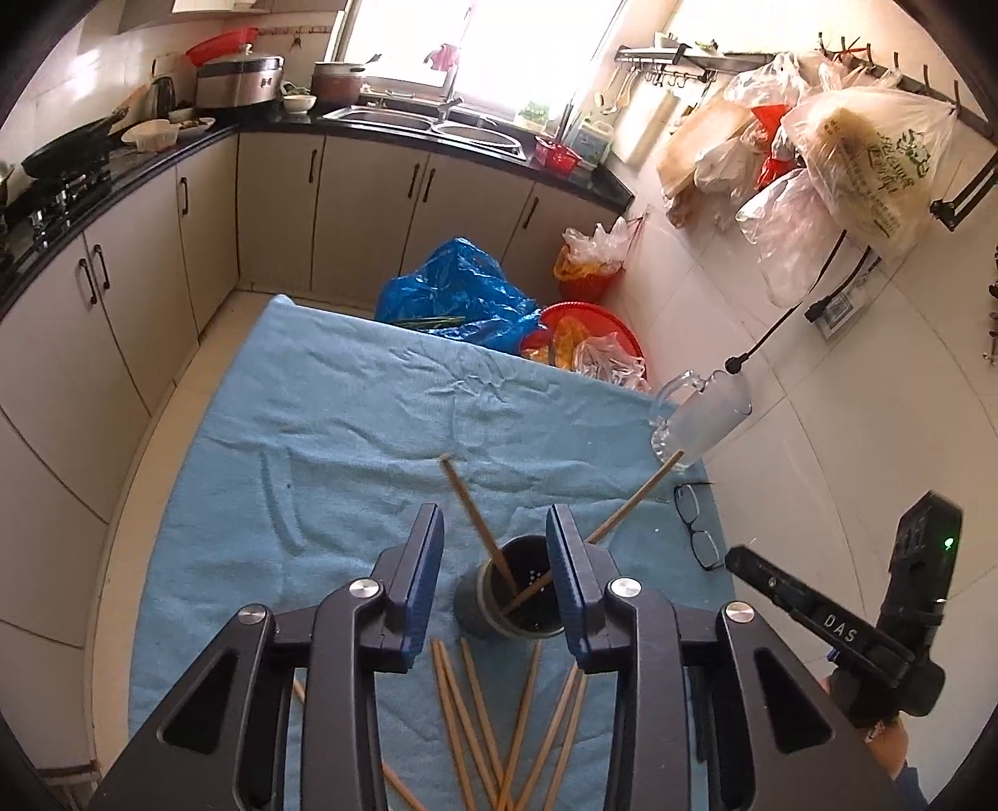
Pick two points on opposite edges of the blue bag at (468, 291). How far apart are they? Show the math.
Actual size ≈ 28.4 cm
Endpoints: (404, 275), (539, 309)
Size in the image = √((539 − 404)² + (309 − 275)²) = 139 px
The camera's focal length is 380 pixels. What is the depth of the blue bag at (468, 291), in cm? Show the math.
Depth = focal length × actual size / size in the image = 380 × 28.4 / 139 = 77.6 cm
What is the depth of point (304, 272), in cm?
133.7
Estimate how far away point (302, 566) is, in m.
0.290
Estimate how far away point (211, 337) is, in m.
1.173
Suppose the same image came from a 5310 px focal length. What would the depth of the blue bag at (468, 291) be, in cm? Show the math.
Depth = focal length × actual size / size in the image = 5310 × 28.4 / 139 = 1084.9 cm
